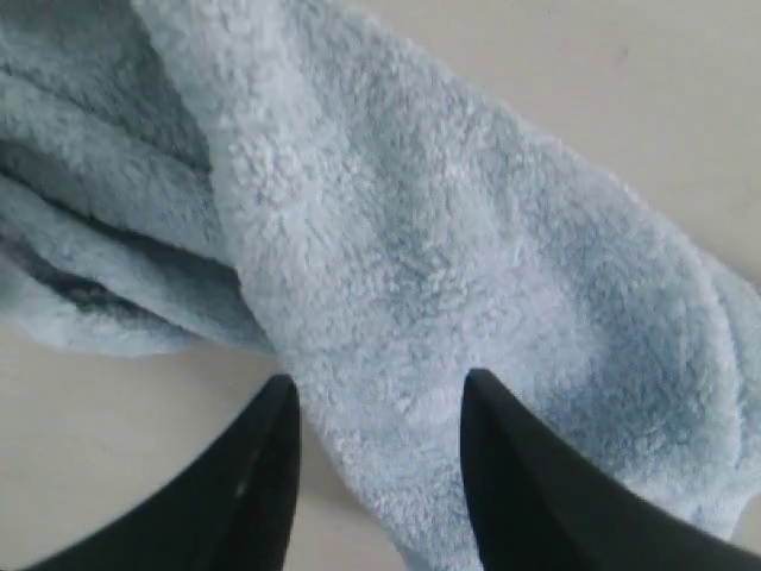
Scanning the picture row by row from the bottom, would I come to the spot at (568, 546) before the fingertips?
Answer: Yes.
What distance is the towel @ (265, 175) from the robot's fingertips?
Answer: It's 6 cm.
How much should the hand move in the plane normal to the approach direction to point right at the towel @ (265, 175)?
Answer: It's 3 cm to the left and 4 cm up.
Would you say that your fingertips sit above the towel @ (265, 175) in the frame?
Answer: No.
